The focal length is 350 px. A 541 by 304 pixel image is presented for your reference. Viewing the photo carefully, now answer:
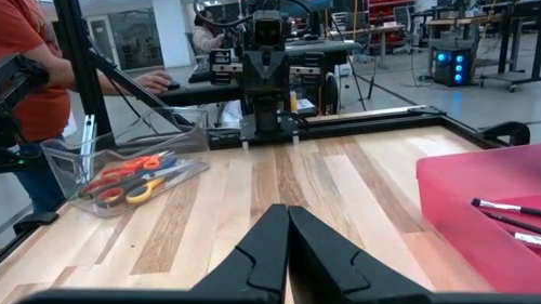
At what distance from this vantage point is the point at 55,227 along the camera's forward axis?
50.9 cm

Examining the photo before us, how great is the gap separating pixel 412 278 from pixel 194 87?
106.5 cm

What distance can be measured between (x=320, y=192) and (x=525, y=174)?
259 millimetres

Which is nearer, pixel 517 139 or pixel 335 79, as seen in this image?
pixel 517 139

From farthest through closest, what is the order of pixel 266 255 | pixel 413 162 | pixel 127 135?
pixel 127 135 → pixel 413 162 → pixel 266 255

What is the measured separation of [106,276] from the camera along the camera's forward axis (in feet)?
1.276

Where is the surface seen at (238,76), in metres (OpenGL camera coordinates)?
(-0.053, 0.123, -0.577)

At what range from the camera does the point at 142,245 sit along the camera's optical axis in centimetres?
44.3

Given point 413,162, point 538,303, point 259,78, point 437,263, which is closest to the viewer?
point 538,303

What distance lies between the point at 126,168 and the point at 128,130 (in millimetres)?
197

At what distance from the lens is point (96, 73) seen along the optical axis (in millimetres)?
726

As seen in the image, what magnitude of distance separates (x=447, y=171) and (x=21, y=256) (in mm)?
555

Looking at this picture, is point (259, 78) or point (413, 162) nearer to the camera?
point (259, 78)

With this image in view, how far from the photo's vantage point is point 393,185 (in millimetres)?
533

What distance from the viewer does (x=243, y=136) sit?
0.759 meters

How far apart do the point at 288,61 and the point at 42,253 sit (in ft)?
1.458

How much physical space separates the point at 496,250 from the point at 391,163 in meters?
0.311

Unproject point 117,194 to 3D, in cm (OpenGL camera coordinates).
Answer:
(-24.9, -6.9, -55.9)

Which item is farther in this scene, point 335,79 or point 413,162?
point 335,79

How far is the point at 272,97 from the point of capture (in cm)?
74.2

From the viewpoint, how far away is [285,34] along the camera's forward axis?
57.1cm

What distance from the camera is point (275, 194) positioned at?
1.781 feet

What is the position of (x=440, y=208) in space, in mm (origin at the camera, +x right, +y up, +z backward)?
(185, -61, -390)
